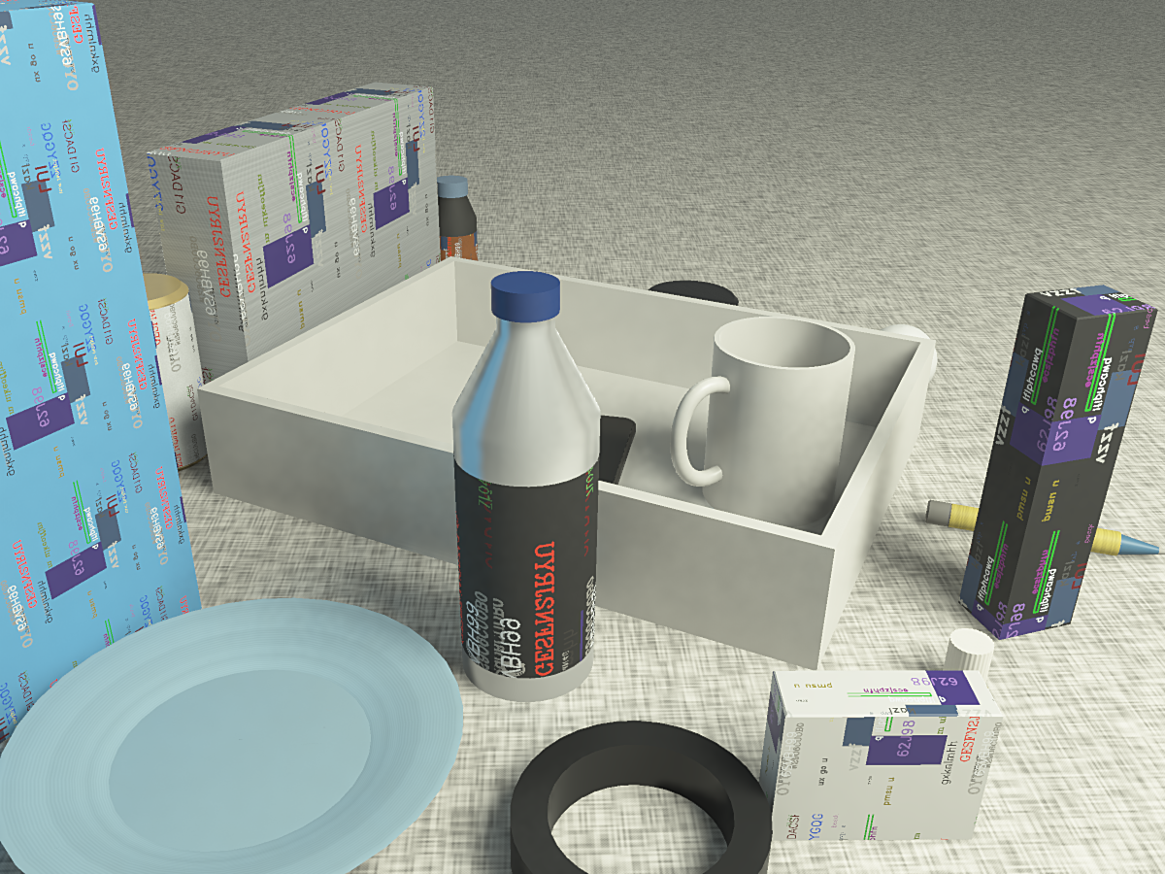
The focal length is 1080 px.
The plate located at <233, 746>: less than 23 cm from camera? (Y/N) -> N
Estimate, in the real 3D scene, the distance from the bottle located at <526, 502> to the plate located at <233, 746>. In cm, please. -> 17.7
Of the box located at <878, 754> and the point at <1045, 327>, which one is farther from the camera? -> point at <1045, 327>
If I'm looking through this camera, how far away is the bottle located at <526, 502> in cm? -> 47.9
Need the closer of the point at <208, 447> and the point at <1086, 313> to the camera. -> point at <1086, 313>
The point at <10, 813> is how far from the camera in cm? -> 44.2
